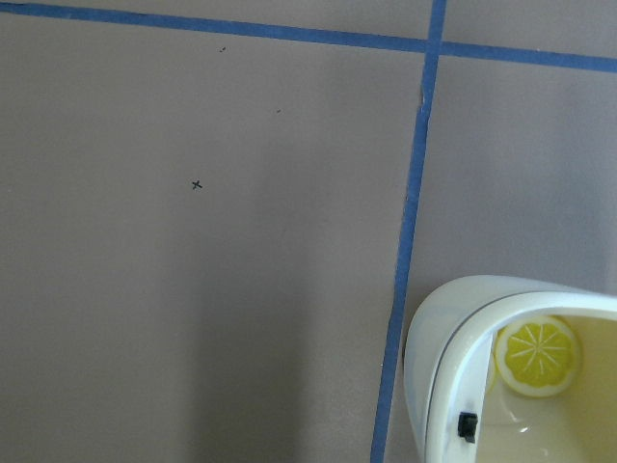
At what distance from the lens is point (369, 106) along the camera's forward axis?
0.340m

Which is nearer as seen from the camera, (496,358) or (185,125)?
(496,358)

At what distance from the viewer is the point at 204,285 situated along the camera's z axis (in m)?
0.351

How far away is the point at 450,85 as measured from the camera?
1.101ft

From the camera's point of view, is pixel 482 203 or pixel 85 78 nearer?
pixel 482 203

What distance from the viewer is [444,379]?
20.3 cm

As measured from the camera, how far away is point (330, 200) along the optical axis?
1.126 ft

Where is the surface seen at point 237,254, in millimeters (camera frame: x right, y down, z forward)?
(-57, 19, 349)

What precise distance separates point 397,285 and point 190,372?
17.7 cm

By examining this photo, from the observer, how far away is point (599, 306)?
0.645 ft

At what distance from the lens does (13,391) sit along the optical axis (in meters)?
0.364

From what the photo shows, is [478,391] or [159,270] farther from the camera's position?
[159,270]

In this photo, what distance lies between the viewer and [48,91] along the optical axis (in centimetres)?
35.9

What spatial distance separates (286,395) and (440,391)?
17.2 cm

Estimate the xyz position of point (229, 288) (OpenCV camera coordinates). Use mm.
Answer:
(-63, 46, 350)

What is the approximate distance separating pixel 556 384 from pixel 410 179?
182 millimetres

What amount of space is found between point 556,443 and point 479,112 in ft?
0.817

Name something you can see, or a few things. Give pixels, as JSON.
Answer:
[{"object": "bowl", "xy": [453, 319]}]
